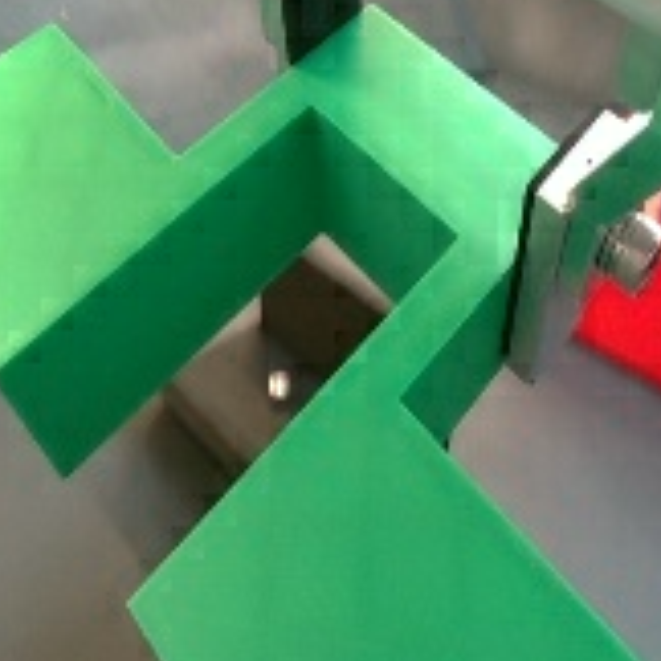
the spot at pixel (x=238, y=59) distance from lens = 502 millimeters.
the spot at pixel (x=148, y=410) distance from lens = 297 millimeters.
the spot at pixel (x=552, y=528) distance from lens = 250 millimeters.
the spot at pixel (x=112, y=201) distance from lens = 140 millimeters.
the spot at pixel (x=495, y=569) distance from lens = 97 millimeters.
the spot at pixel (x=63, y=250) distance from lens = 134 millimeters.
